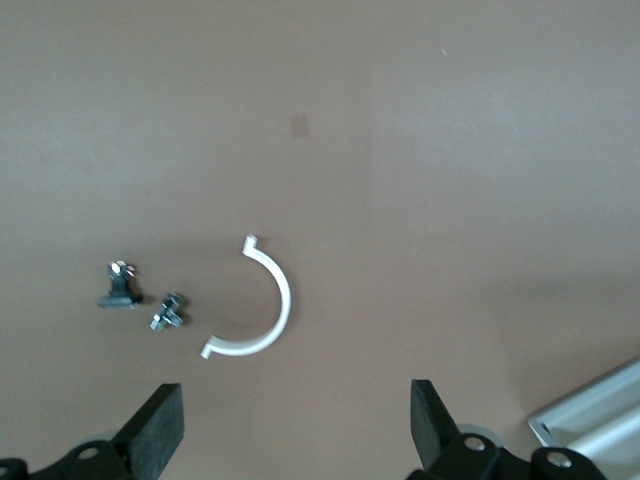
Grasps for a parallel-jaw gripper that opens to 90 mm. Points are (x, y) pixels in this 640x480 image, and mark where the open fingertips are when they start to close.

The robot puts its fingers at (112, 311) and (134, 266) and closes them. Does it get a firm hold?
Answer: No

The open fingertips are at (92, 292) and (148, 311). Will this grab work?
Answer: Yes

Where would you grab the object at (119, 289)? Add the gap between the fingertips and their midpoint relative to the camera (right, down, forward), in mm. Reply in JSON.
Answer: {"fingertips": [[104, 261], [139, 312]], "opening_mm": 90, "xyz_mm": [-299, 64, 573]}

